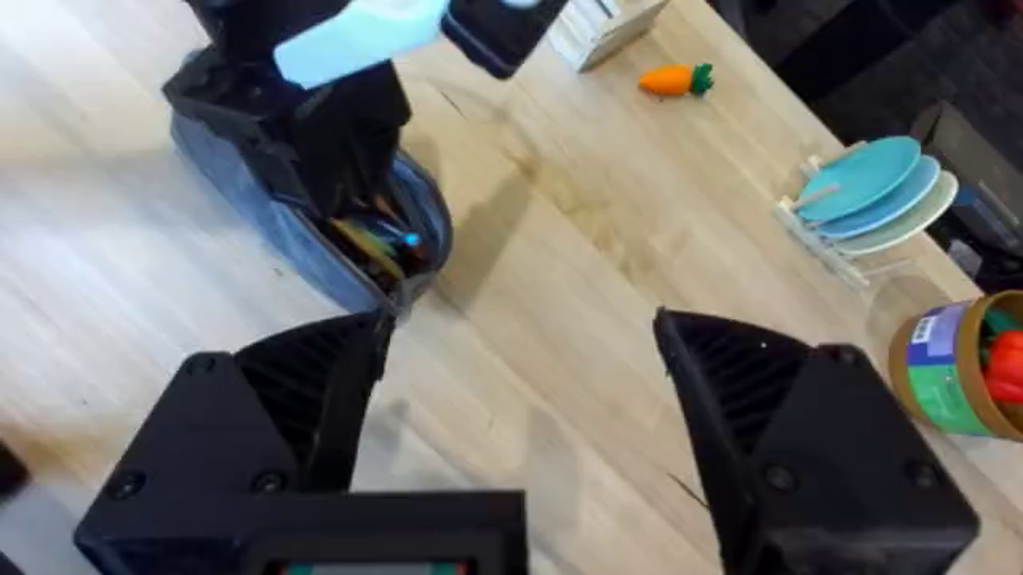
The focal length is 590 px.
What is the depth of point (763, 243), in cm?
59.8
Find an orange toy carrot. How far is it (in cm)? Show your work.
Location: (675, 79)
Edge pixels: (640, 79), (712, 79)
Apparent span = 712 - 640 = 72 px
Physical span ≈ 7.6 cm
Depth = focal length · physical span / apparent span = 590 · 7.6 / 72 = 62.3 cm
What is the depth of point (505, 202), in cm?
52.1
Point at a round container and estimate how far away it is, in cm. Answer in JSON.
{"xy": [959, 360], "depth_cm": 52.3}
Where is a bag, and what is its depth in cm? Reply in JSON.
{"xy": [304, 240], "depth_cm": 40.7}
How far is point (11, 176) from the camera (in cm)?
41.3
